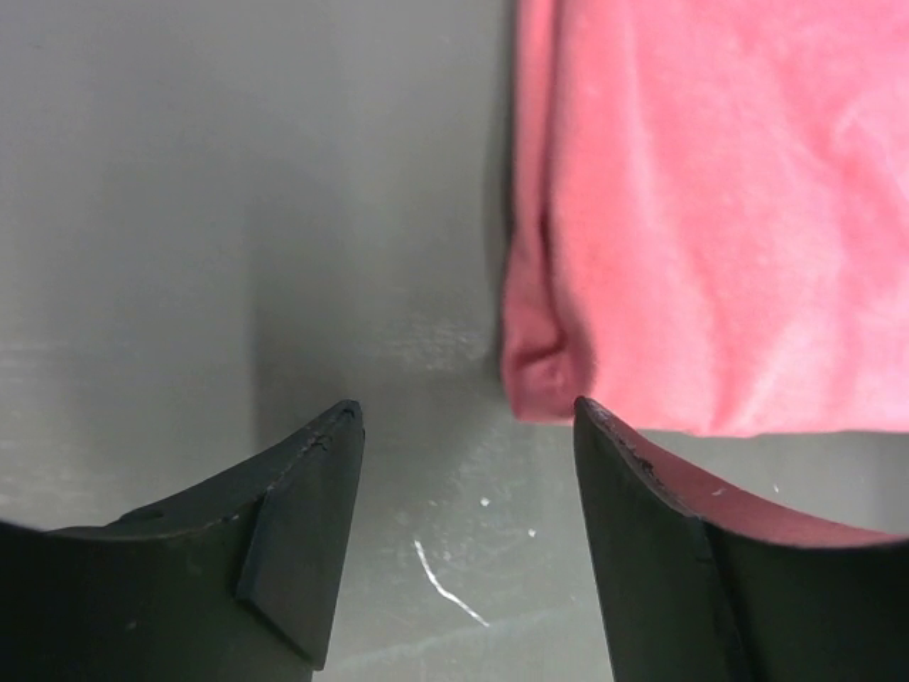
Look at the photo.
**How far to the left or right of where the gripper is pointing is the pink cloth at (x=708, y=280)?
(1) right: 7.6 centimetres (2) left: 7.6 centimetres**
(1)

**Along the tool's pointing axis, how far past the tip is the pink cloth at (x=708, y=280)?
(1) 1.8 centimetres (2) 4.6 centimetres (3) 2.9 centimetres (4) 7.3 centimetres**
(2)

